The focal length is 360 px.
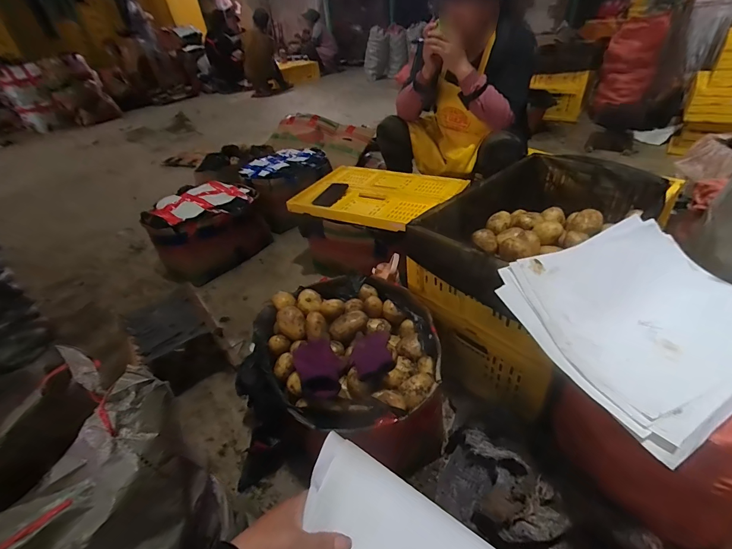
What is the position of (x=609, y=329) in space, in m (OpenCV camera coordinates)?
(0.385, 0.087, 0.564)

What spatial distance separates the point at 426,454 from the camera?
82.4cm

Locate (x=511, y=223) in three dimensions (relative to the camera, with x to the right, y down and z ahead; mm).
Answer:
(420, -147, 1032)

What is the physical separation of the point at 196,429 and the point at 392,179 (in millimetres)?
1121

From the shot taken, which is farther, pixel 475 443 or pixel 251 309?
pixel 251 309

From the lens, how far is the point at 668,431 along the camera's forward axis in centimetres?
43.4

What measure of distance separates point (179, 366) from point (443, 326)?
87.1 cm

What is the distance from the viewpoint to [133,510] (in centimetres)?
35.5

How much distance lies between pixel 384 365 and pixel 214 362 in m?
0.809

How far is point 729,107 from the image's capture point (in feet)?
6.260

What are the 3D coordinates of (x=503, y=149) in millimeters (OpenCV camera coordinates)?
(486, -442, 1260)

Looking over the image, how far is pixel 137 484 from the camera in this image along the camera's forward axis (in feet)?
1.156

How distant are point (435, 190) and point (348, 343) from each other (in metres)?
0.747

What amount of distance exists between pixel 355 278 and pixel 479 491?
21.87 inches

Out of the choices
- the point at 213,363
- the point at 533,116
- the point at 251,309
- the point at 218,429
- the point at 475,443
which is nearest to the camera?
the point at 475,443

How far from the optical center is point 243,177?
5.678ft

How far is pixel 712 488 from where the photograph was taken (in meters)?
0.493

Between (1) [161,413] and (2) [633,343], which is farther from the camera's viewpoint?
(2) [633,343]

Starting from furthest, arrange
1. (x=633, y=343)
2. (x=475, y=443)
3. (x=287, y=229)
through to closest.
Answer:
(x=287, y=229), (x=475, y=443), (x=633, y=343)

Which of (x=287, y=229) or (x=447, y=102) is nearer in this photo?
(x=447, y=102)

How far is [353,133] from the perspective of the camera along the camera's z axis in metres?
2.148

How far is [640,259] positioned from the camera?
68.2 cm

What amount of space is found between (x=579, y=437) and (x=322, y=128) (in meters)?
2.060
